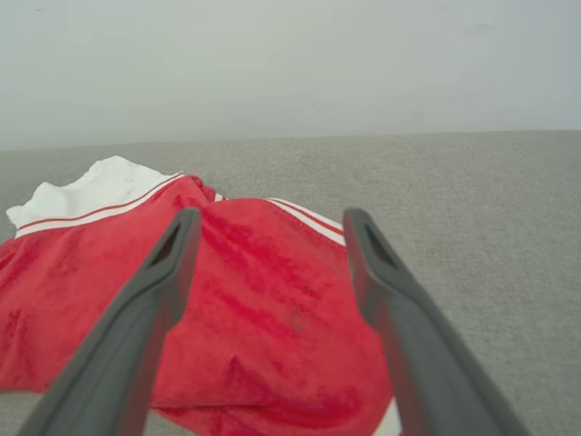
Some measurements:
Question: Which is the closer of the two, the point at x=44, y=137 or the garment at x=239, y=306?
Answer: The garment at x=239, y=306.

Question: How far off is the point at x=18, y=136 from whoever took this picture?
Answer: 69.5 centimetres.

Question: closest to cam between the point at x=126, y=31 and the point at x=459, y=277?
Answer: The point at x=459, y=277.

Question: Which is at a greater distance from the camera, the point at x=211, y=162 or the point at x=207, y=76?
Answer: The point at x=207, y=76.

Question: Distance of the point at x=393, y=198 from camera < 60 centimetres?
Answer: Yes.

Question: What's the spatial distance between the point at x=126, y=31 and the garment at x=239, y=306?
Answer: 52.4 centimetres.

